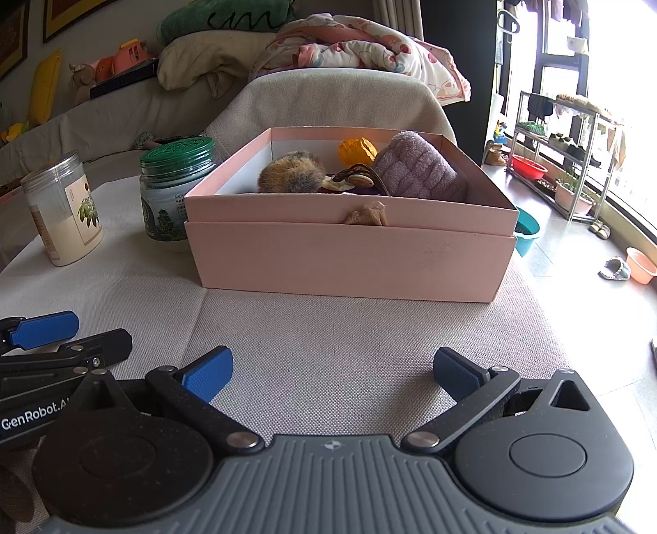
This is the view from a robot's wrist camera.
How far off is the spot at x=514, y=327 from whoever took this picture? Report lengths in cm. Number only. 17.0
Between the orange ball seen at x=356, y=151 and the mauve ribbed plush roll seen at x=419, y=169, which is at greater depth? orange ball
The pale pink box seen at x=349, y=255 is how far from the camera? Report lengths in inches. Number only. 6.8
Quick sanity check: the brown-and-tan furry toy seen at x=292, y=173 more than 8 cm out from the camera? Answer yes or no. Yes
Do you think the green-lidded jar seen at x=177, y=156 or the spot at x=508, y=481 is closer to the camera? spot at x=508, y=481
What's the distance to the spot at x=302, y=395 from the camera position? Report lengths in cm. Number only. 14.0
